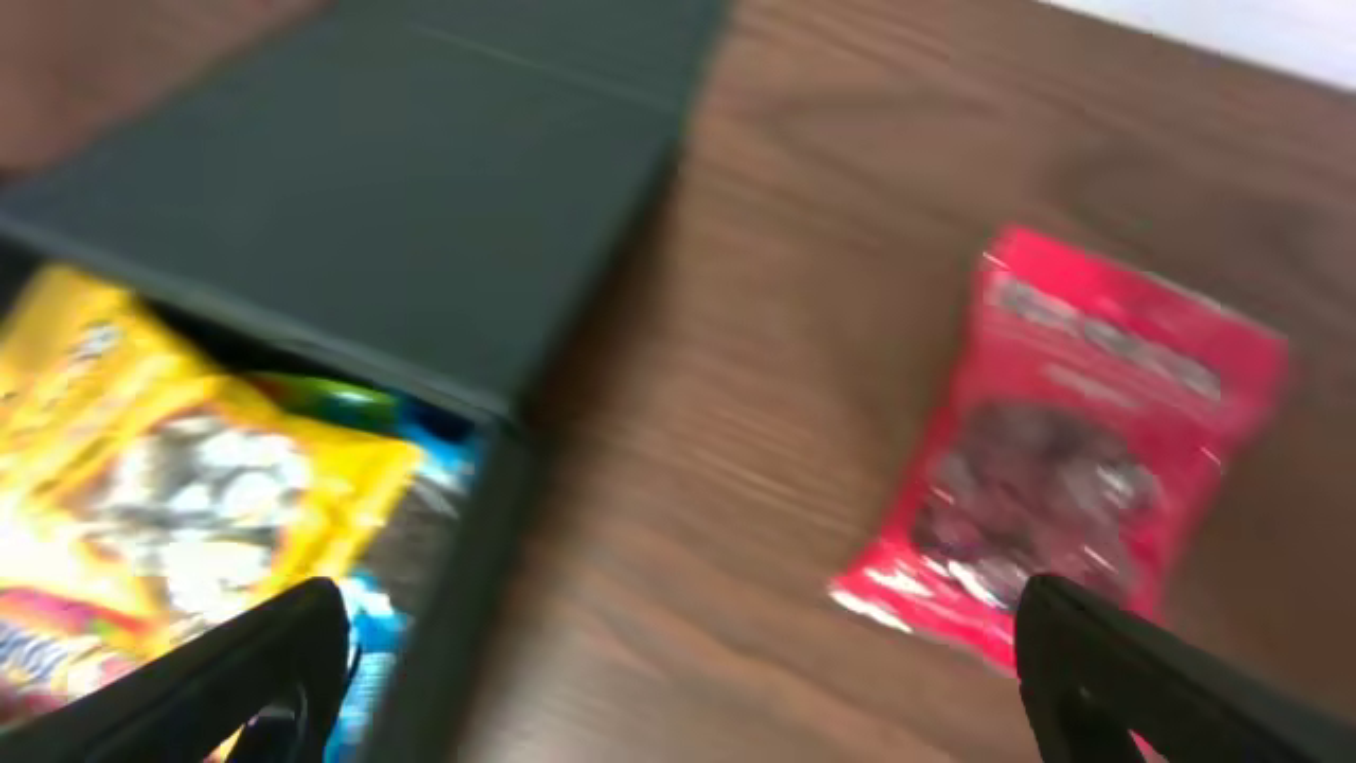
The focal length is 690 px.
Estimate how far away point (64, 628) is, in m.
0.247
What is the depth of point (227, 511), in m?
0.232
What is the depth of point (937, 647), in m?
0.266
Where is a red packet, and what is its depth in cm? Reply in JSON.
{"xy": [1071, 458], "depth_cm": 25.0}
